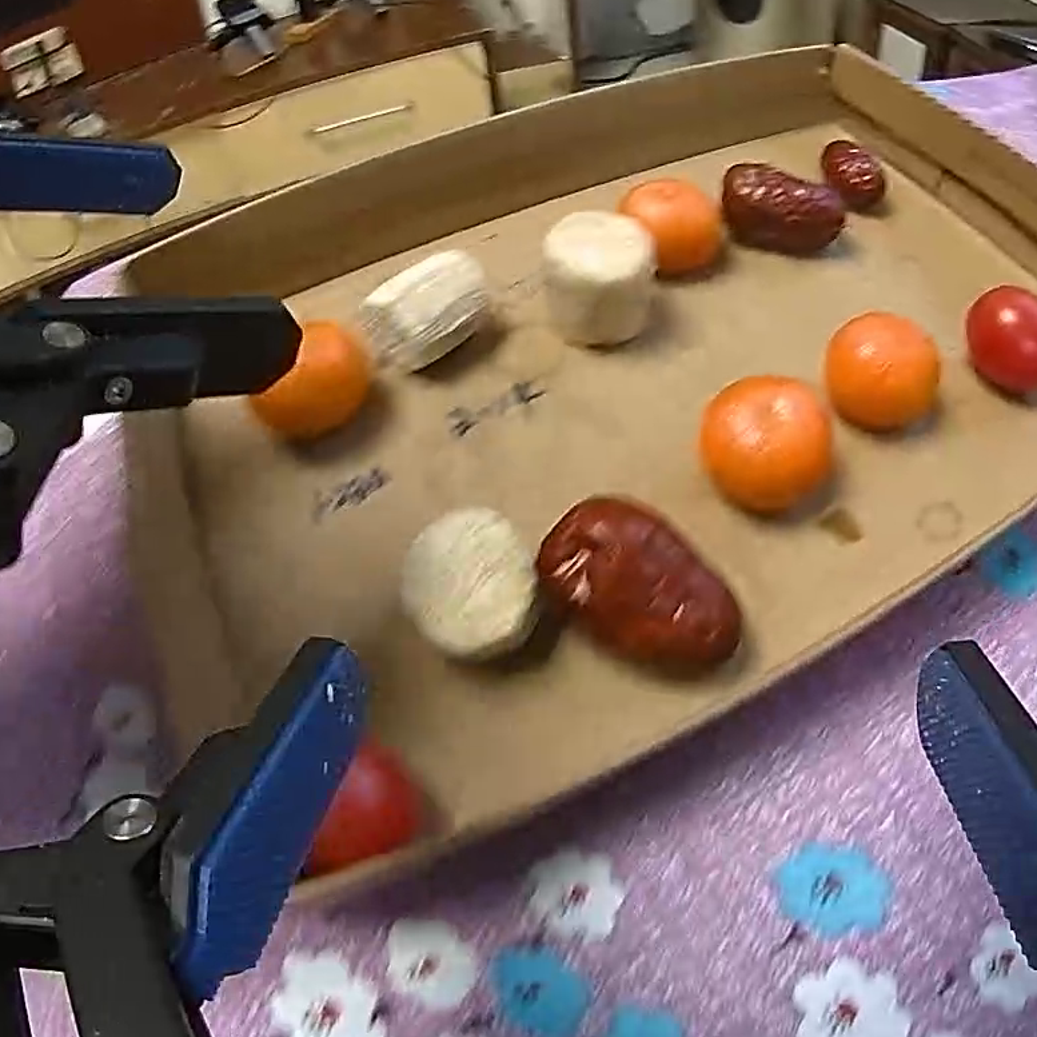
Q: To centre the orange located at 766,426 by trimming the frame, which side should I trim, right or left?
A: Left.
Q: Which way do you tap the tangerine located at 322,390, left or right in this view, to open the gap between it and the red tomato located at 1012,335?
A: Left.
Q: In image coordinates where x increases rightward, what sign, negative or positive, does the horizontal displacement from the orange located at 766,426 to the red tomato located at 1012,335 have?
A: Positive.
